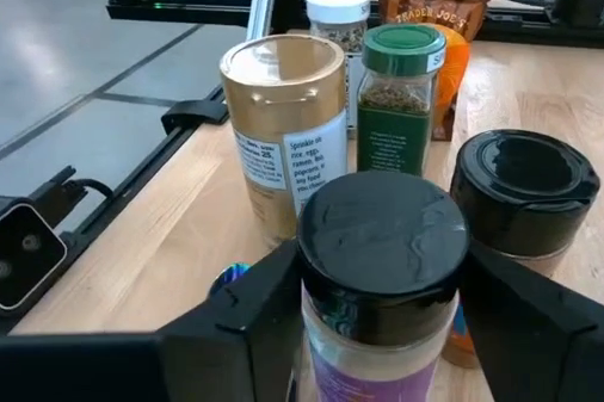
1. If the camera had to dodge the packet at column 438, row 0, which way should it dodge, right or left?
left
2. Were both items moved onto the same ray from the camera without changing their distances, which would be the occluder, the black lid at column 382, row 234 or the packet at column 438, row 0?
the black lid
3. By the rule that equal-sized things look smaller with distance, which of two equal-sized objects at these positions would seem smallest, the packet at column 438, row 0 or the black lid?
the packet
